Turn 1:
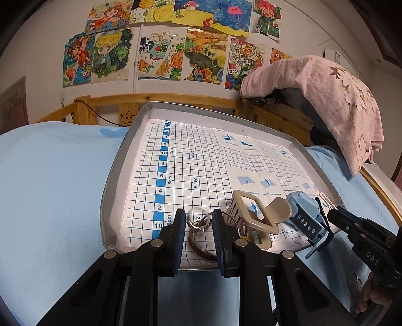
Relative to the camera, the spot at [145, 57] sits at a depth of 66.4 centimetres.
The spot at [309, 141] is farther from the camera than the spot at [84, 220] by 38.0 centimetres.
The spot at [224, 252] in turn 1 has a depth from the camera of 7.2 centimetres.
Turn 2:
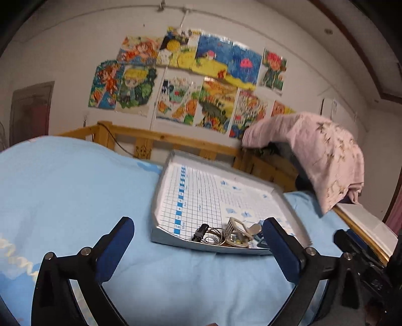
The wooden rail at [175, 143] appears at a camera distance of 101.9 centimetres.
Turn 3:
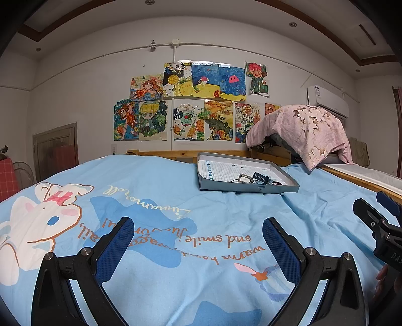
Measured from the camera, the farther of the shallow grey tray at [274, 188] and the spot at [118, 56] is the spot at [118, 56].
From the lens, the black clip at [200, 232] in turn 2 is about 23.9 centimetres away.
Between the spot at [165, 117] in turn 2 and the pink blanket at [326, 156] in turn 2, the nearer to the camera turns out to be the pink blanket at [326, 156] in turn 2.
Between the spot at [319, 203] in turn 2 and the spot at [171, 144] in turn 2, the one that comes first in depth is the spot at [319, 203] in turn 2.
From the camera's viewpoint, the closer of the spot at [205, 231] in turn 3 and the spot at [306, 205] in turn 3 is the spot at [205, 231] in turn 3.
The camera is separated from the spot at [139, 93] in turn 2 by 89.8 centimetres.
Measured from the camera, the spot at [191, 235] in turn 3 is 25.7 centimetres away.
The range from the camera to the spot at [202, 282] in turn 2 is 17.7 centimetres.
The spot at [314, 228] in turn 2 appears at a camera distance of 32.3 centimetres.
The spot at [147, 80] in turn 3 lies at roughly 114.0 centimetres from the camera.
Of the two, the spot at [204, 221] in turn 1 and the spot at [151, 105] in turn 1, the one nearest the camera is the spot at [204, 221] in turn 1.
